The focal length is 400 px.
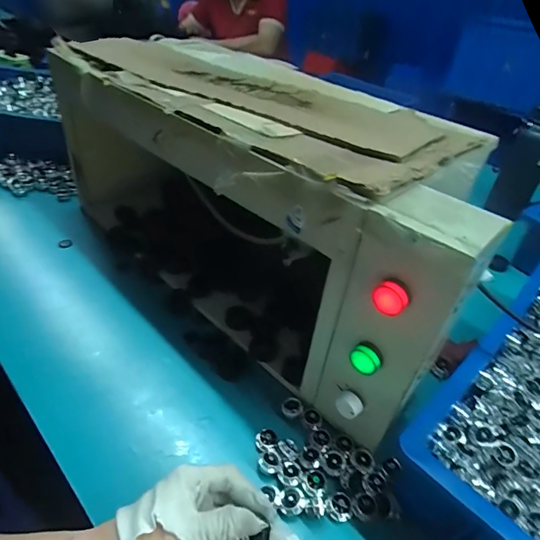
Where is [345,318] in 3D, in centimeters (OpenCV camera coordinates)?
(7.2, 4.7, 38.4)

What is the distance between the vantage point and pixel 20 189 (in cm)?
81.6

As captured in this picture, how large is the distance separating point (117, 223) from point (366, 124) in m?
0.472

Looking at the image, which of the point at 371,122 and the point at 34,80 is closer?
the point at 371,122

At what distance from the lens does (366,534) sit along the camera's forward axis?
0.388 metres

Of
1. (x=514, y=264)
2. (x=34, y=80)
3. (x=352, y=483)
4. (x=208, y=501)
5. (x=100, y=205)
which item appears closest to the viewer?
(x=208, y=501)

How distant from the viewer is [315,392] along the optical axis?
1.500 feet

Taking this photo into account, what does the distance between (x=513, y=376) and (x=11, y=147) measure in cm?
103.7

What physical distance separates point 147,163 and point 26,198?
14.75 inches

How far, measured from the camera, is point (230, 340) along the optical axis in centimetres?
55.3

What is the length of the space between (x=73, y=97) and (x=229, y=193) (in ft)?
1.250

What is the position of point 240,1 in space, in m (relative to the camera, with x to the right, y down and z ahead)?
(-0.100, -0.903, 1.350)

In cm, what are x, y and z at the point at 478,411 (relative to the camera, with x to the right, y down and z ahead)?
(22.8, 15.5, 43.9)

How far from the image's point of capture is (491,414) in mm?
440

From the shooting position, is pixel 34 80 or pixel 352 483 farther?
pixel 34 80

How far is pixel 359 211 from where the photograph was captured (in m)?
0.315

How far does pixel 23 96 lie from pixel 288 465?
1.076m

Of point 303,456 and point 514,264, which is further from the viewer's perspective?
point 514,264

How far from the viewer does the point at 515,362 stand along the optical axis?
488 millimetres

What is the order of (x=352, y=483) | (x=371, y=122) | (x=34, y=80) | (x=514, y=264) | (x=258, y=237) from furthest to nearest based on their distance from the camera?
(x=34, y=80) > (x=514, y=264) > (x=258, y=237) > (x=371, y=122) > (x=352, y=483)

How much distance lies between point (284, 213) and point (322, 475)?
27.2 centimetres

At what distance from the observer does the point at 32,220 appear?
0.857 metres

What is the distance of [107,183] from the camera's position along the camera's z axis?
74.9cm
